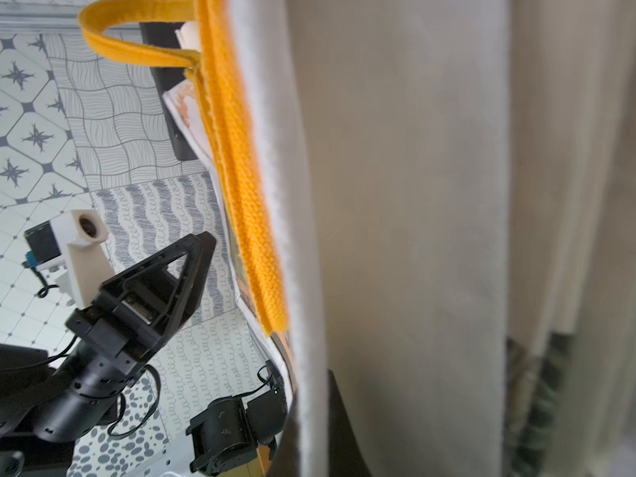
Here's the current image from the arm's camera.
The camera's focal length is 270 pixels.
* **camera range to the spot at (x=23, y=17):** 506 millimeters
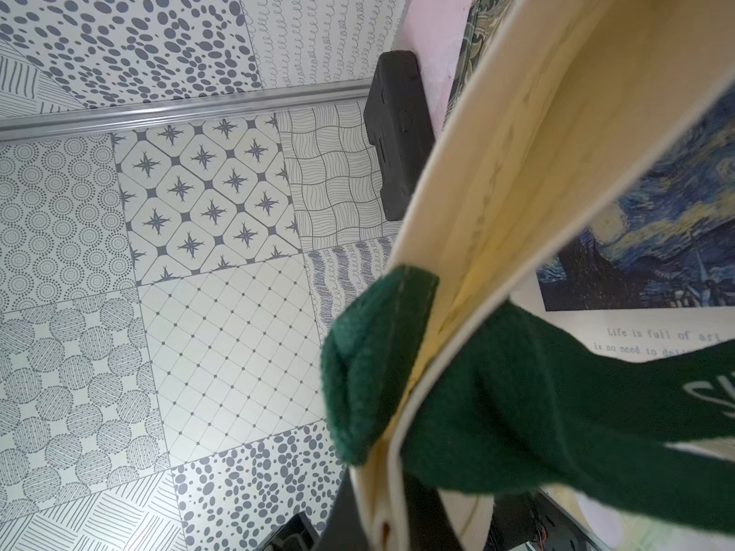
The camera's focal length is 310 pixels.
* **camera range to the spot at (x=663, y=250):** 196 millimeters
